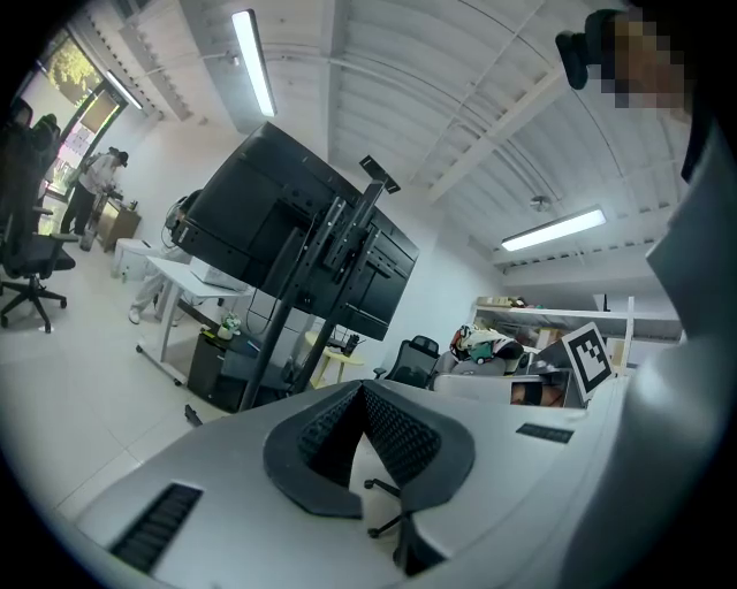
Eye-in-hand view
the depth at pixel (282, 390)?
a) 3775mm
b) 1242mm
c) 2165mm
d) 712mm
d
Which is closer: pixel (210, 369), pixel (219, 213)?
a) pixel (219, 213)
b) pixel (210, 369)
a
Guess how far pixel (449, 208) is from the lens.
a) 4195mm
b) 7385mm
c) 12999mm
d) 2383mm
d
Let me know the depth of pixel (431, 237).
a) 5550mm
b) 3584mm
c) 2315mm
c
